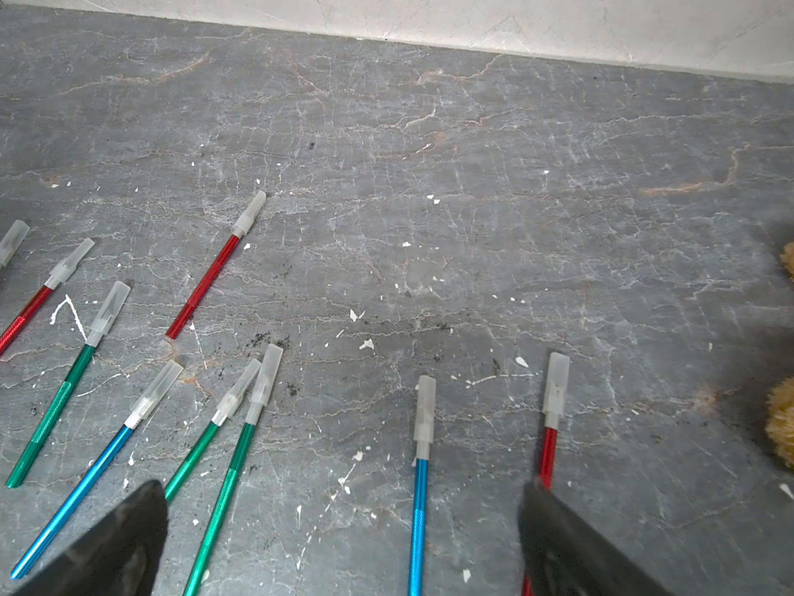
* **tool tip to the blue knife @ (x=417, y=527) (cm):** 15
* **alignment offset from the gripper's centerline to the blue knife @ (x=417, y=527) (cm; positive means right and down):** 4, 12
